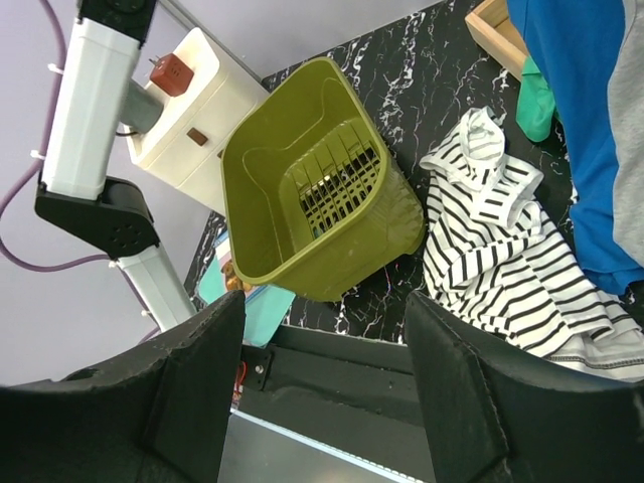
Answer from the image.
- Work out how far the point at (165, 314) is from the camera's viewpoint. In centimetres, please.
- approximately 57.7 centimetres
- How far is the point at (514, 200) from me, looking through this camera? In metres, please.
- approximately 0.489 metres
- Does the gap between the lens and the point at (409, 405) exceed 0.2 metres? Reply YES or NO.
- YES
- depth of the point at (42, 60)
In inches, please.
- approximately 30.3 inches
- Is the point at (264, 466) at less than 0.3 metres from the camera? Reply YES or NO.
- NO
